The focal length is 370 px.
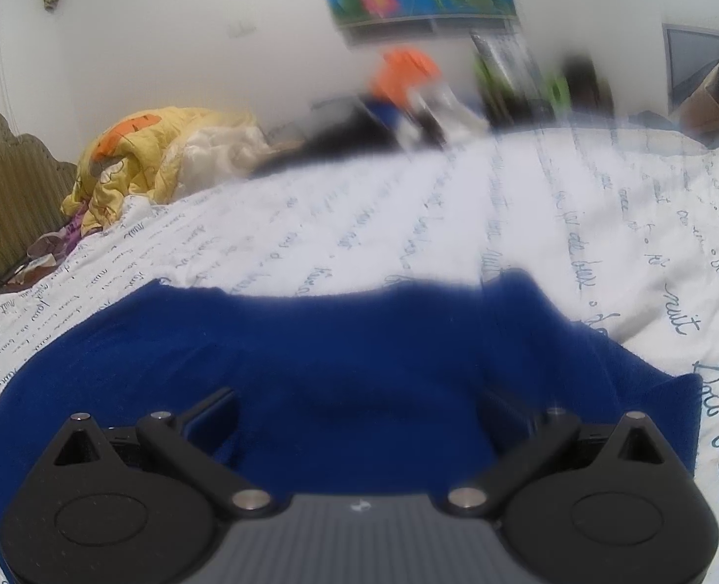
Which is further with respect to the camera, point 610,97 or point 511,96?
point 610,97

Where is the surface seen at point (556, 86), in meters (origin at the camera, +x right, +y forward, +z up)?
(1.223, 1.802, 1.298)

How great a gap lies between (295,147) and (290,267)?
0.529 metres

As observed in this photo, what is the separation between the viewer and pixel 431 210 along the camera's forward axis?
1.176 ft

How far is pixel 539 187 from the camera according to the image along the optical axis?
35.5cm

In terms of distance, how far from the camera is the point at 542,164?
0.420 meters

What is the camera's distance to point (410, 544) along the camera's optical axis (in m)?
0.046

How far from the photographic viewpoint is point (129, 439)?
0.246 ft

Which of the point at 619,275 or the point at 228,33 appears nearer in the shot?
the point at 619,275

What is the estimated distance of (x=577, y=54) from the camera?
1.841 m

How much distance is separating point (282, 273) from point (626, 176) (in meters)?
0.405

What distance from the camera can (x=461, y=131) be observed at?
67.5 cm

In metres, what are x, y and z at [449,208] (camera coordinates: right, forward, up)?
(0.089, 0.354, 0.084)

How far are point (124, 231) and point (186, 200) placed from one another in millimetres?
153

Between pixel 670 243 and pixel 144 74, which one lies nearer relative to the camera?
pixel 670 243

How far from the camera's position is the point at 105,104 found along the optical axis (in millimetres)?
1657

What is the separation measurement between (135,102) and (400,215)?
2221 mm

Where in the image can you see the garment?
[314,369]
